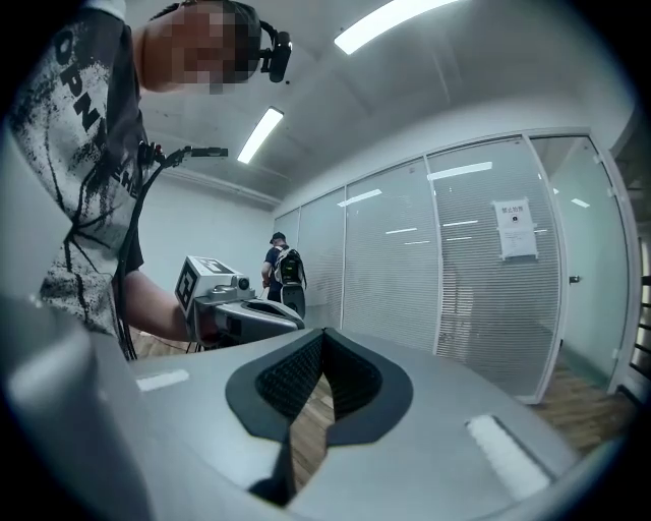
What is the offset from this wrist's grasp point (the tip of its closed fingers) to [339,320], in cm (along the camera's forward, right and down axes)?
(173.2, 17.3, 74.5)

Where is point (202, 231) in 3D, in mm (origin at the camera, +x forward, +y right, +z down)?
(2566, -2487, -515)

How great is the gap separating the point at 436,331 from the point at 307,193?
2728 millimetres

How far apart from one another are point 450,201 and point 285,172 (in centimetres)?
344.6

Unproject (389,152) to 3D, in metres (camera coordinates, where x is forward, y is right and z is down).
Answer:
(1.580, 0.775, -1.291)

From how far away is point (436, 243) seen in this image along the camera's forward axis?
118.2 cm

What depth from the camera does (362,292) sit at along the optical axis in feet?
5.48

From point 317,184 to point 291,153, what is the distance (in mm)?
1099

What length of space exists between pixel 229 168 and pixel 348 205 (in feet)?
9.57

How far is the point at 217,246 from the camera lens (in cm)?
272.9

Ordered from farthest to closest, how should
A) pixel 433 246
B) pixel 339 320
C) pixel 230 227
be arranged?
pixel 230 227 > pixel 339 320 > pixel 433 246

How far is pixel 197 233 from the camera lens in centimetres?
250.0

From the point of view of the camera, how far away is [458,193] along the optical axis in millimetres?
1055

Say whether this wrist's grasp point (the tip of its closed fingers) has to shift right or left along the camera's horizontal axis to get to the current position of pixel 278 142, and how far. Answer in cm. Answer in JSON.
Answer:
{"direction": "left", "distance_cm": 92.5}

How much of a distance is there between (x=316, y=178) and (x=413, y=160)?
5.426ft

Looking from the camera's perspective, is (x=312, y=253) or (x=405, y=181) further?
(x=312, y=253)

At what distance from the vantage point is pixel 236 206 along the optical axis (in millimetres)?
3044

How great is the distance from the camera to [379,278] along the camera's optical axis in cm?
154.6

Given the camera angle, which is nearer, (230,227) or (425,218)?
(425,218)

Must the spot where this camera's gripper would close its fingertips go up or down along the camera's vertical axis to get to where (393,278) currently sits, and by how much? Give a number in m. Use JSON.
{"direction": "down", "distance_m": 0.161}

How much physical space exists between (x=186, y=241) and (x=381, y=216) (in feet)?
11.23

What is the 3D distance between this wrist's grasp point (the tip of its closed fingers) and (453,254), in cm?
146.3

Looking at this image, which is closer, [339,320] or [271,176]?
[339,320]

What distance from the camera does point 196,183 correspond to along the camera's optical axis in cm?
246.9

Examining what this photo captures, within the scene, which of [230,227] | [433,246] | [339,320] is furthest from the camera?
[230,227]

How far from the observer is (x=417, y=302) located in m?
1.25

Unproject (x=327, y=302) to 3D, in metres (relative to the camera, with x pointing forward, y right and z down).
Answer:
(2.019, 0.013, 0.623)
